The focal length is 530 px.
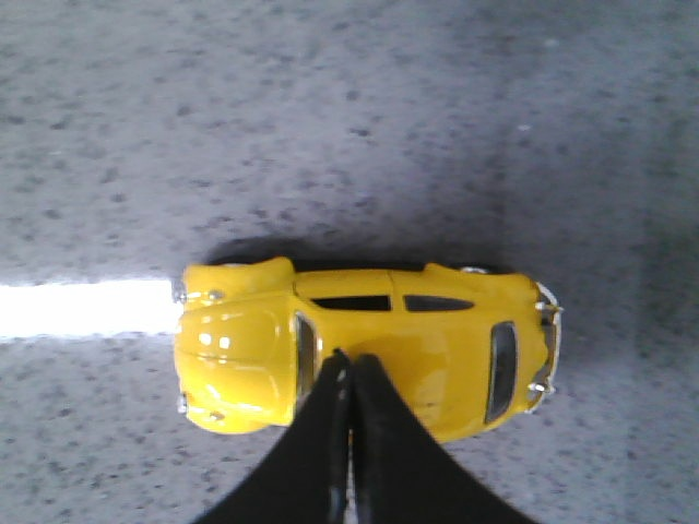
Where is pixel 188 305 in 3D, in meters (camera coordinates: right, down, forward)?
(-0.043, 0.014, 0.140)

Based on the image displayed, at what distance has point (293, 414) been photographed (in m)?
0.130

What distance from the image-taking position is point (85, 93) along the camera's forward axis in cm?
15.0

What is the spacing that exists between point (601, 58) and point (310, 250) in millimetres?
102

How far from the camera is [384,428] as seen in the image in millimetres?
84

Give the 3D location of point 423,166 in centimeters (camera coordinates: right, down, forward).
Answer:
(2.1, -2.5, 15.8)

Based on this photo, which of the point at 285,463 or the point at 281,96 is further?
the point at 281,96

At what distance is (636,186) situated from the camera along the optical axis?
163 millimetres

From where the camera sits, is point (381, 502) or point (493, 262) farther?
point (493, 262)

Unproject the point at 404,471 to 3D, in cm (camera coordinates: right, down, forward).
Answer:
(0.7, 3.0, 7.4)

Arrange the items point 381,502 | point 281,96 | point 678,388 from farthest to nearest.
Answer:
point 678,388
point 281,96
point 381,502

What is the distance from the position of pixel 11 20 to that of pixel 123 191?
5.4 centimetres

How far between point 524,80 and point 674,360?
101mm

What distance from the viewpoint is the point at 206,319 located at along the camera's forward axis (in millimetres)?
135

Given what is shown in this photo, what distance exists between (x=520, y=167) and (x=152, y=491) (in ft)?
0.496

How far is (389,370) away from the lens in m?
0.127

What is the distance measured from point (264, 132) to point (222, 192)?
0.070ft

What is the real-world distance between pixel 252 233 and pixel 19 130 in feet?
0.229

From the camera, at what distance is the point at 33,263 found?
0.156 meters

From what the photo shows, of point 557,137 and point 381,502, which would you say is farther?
point 557,137

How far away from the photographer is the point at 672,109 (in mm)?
160

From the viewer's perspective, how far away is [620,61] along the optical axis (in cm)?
15.7

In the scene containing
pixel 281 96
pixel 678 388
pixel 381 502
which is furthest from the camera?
pixel 678 388
